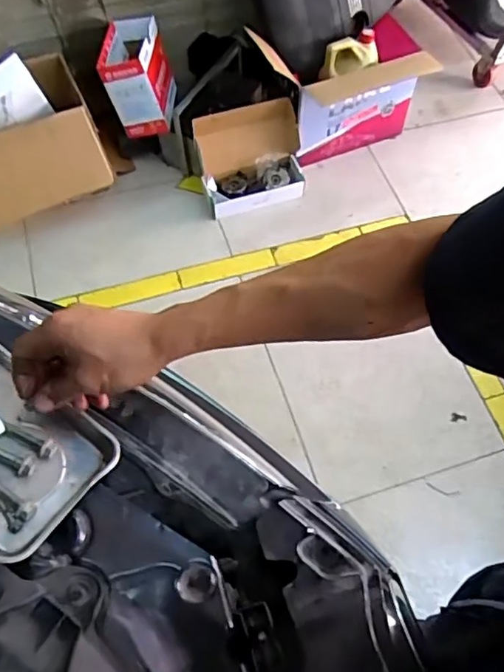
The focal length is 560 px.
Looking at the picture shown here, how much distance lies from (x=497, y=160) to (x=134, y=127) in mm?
1262

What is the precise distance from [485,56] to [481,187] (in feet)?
2.233

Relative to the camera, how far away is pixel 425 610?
1.252 meters

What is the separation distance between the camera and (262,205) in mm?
1863

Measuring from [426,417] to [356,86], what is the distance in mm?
1054

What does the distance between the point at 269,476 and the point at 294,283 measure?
25.7cm

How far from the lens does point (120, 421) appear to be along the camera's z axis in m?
0.580

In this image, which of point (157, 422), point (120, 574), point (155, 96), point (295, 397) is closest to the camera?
point (120, 574)

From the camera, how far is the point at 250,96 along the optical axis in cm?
204.8

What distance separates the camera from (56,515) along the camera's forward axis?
47.8 cm

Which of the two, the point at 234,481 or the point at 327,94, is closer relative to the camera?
the point at 234,481

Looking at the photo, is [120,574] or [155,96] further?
[155,96]

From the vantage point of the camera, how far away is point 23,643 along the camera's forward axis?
0.431 meters

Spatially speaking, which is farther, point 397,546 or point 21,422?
point 397,546

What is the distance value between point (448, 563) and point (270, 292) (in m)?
1.118

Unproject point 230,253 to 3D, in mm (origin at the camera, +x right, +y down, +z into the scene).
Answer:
(-63, -255, 1809)

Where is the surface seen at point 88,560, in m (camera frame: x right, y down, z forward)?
(-0.142, 0.197, 0.485)

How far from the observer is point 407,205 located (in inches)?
76.49

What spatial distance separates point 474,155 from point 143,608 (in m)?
2.022

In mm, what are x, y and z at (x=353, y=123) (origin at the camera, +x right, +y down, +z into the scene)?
(345, -705, 1921)

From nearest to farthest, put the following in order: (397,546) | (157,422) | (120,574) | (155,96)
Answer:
(120,574)
(157,422)
(397,546)
(155,96)

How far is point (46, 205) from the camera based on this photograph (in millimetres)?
1695

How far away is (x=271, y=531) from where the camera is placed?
56.6 centimetres
